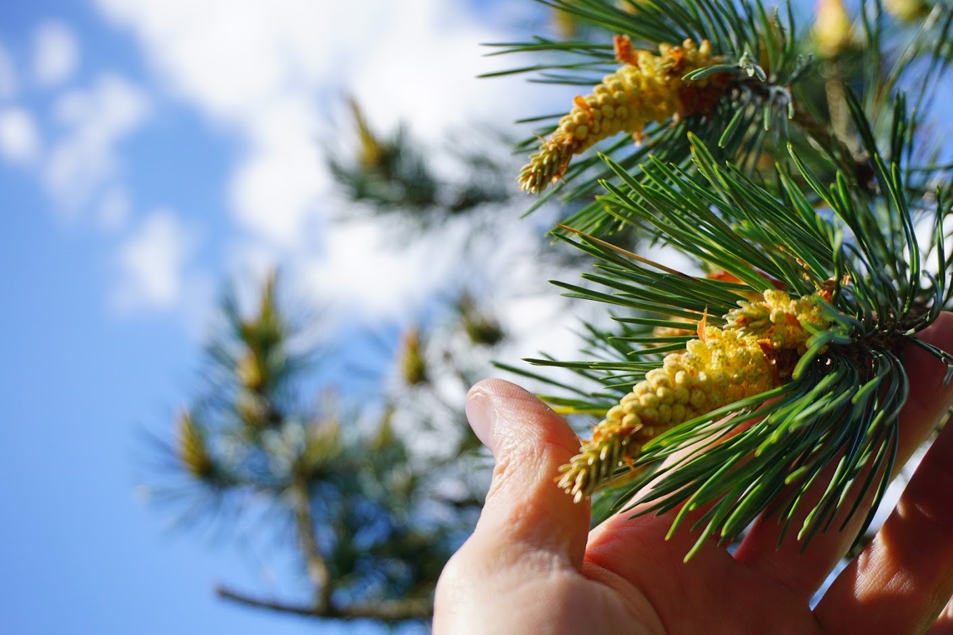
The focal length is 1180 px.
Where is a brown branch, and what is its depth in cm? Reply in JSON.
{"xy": [341, 612], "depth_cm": 68.6}
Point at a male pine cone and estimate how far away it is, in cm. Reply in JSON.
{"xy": [699, 383], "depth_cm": 24.1}
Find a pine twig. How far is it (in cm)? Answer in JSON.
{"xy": [311, 544], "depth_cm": 78.9}
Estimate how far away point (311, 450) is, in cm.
83.4
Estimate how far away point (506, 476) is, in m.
0.287
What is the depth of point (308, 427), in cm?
84.9
